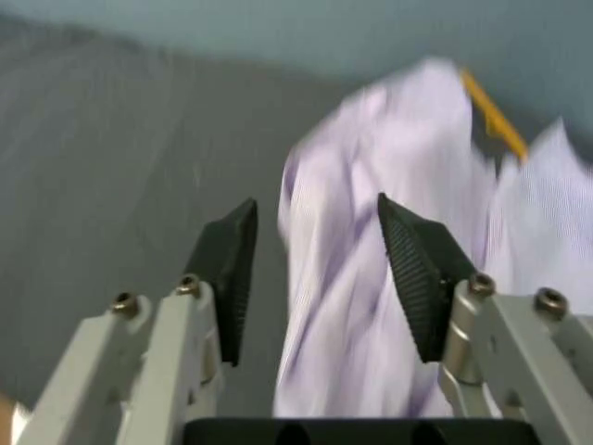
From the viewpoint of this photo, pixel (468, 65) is 0.528 m away.
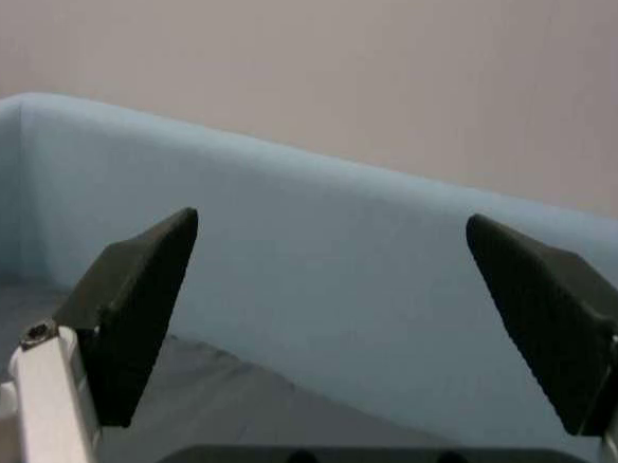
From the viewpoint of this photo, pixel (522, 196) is 0.679 m away.
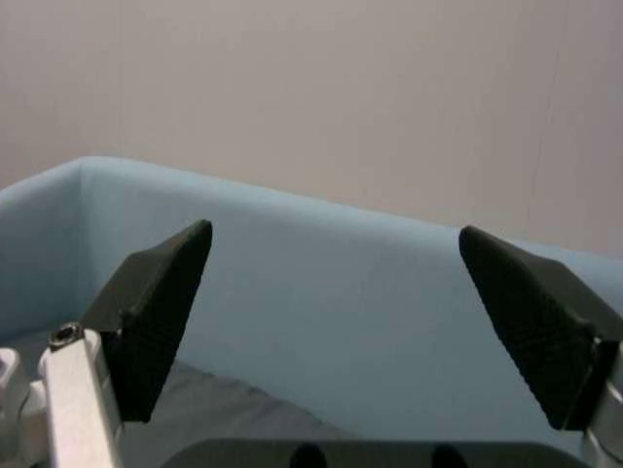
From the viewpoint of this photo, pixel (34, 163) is 1.067 m away.
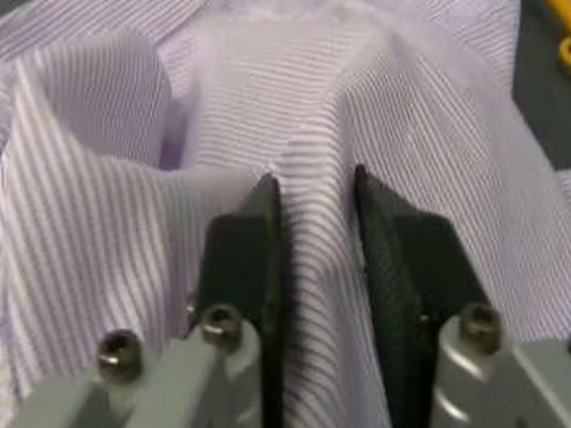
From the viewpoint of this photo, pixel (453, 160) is 0.189 m away.
